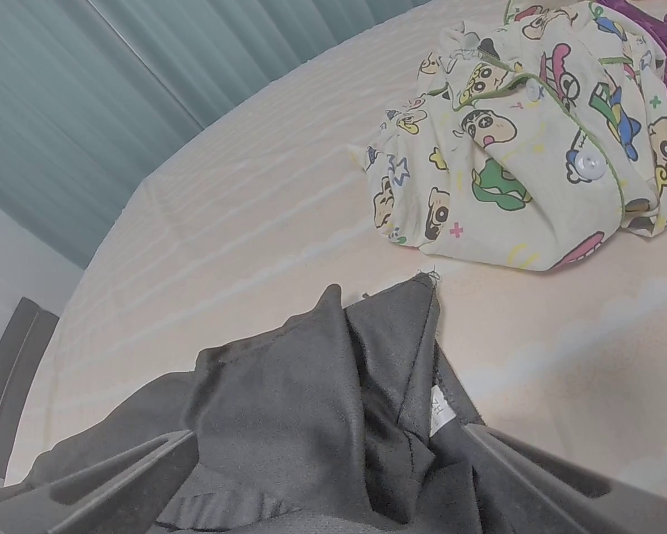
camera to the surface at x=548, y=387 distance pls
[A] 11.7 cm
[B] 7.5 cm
A
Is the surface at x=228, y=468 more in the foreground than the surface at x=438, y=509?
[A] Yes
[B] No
B
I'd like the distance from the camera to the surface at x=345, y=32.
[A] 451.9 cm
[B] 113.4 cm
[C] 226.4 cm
B
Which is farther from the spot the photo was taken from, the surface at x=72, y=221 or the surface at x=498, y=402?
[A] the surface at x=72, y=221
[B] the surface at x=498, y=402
A
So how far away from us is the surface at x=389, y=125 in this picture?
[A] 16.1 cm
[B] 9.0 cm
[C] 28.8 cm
C
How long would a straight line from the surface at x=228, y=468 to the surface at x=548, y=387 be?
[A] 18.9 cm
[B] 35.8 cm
A
